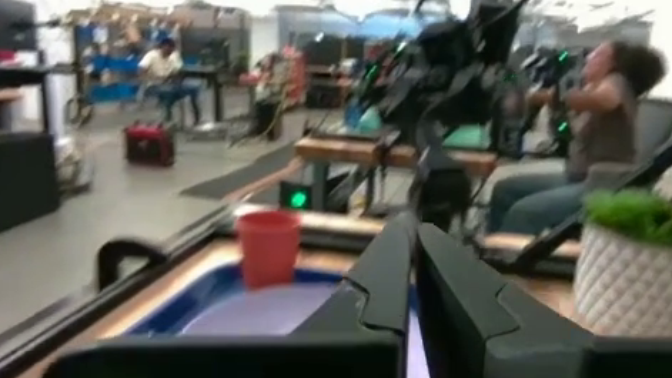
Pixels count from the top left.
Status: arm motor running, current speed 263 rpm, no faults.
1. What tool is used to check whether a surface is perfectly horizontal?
A spirit level
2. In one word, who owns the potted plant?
Unknown
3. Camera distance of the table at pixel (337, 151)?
1.73 m.
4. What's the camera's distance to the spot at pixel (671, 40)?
3.89 m.
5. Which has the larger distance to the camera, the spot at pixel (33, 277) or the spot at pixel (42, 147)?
The spot at pixel (42, 147).
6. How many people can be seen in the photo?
Two people can be seen.
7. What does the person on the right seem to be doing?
Working with robotic equipment
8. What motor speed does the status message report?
The reported motor speed is 263 rpm.
